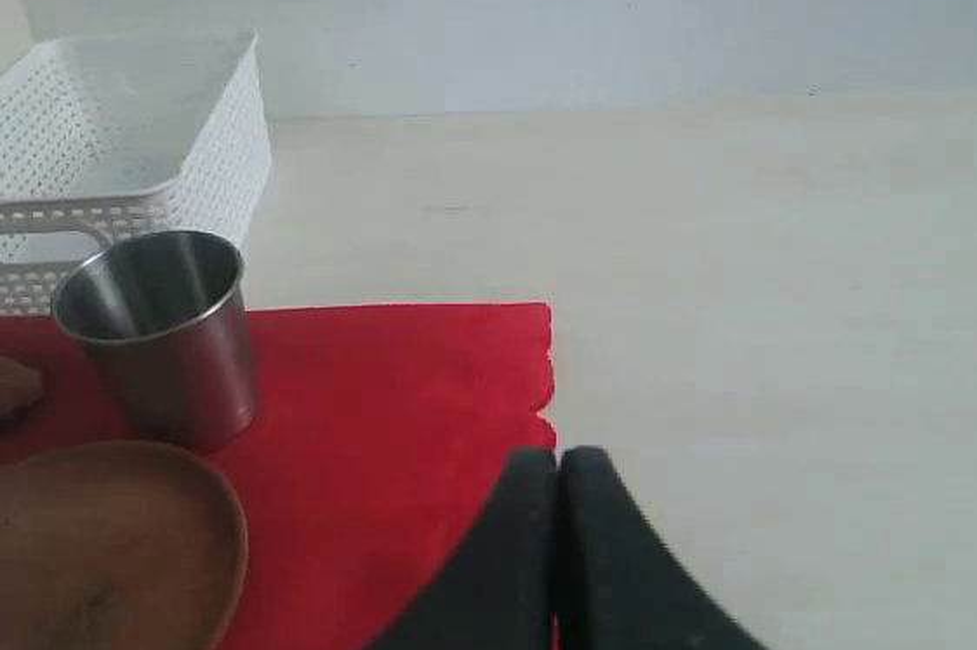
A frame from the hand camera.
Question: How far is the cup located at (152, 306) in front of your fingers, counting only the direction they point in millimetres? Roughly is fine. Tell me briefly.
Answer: Still 278 mm.

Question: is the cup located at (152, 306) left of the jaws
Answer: Yep

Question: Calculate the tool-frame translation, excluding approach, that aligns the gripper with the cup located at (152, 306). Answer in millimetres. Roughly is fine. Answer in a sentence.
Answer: Shift 188 mm to the left and 84 mm down.

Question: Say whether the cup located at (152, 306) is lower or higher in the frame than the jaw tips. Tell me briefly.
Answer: In the frame, the cup located at (152, 306) appears higher than the jaw tips.

